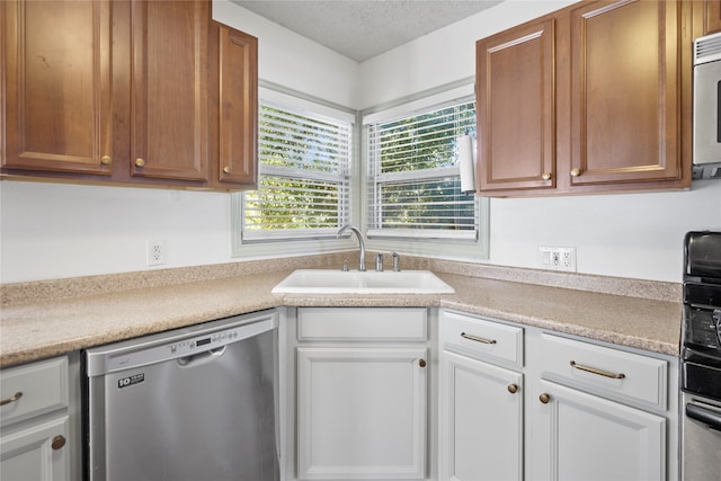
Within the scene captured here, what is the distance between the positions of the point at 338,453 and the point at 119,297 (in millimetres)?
1126

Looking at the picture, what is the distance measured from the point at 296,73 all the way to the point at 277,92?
0.23 meters

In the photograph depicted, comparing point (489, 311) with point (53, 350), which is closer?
point (53, 350)

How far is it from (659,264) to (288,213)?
1902 mm

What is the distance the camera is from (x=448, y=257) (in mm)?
2328

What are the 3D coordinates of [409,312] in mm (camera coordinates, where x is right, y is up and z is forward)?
(204, -300, 1611)

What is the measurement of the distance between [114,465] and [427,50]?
2.52m

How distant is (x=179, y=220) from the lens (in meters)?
1.94

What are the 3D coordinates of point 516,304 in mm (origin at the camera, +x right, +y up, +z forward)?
(605, -249, 1500)

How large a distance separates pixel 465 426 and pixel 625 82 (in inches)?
55.5

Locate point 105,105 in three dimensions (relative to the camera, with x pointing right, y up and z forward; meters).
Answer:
(-0.89, 0.47, 1.35)

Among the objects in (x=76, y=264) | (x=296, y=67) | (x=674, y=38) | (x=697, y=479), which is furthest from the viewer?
(x=296, y=67)

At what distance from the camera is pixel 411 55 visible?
250 centimetres

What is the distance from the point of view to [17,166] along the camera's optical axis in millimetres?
1180

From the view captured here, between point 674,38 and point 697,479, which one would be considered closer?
point 697,479

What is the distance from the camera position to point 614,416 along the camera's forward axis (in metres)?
1.17

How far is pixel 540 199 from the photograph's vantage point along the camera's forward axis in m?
1.93

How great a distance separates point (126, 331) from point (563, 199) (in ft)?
6.14

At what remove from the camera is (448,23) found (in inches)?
89.7

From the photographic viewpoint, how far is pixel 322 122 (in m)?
2.62

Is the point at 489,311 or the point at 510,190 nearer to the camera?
the point at 489,311

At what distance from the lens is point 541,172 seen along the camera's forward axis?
1586mm

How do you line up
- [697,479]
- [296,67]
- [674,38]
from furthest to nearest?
[296,67] → [674,38] → [697,479]
